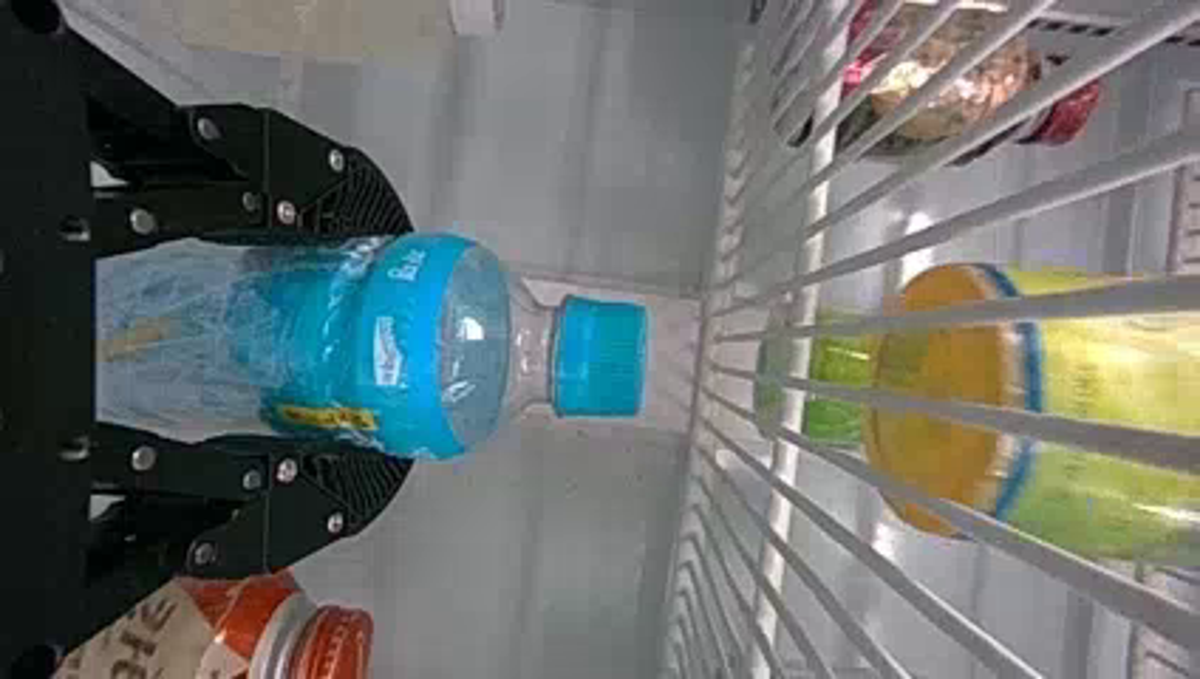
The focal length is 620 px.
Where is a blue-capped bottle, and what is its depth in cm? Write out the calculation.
Position in the image: (386, 346)
Edges: (373, 241), (373, 445)
Span in pixels = 445 - 241 = 204 px
Actual span: about 5.1 cm
Depth = focal length * actual span / span in pixels = 620 * 5.1 / 204 = 15.5 cm
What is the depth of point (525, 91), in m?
0.40
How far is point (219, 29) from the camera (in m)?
0.25
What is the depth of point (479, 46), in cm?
39.9
